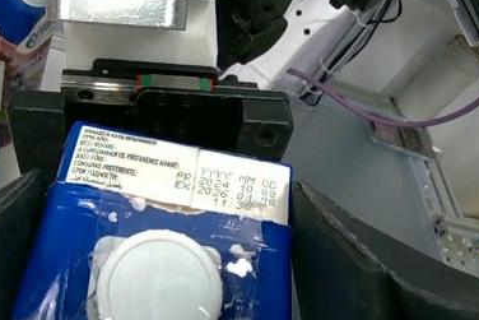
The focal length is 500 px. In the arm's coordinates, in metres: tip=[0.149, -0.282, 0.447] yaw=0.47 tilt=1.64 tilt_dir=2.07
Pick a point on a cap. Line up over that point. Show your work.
Cap: at (159, 291)
Spot straight below the gripper: (168, 188)
Offset right in the image ≈ -0.005 m
Offset up in the image ≈ -0.040 m
Image right, in the arm's axes = (cos(yaw), sin(yaw)) = (cos(0.47), sin(0.47)) = (0.892, 0.453)
Image up, in the arm's axes = (-sin(yaw), cos(yaw)) = (-0.453, 0.892)
Move = offset right × image right + offset up × image up = -0.005 × (0.892, 0.453) + (-0.040) × (-0.453, 0.892) = (0.014, -0.038) m
Goal = tip + move = (0.149, -0.282) + (0.014, -0.038) = (0.163, -0.320) m
Length of the move = √(0.014² + (-0.038)²) = 0.040 m
Lined up already (within 0.02 m)? 0.040 ≥ 0.02, so no
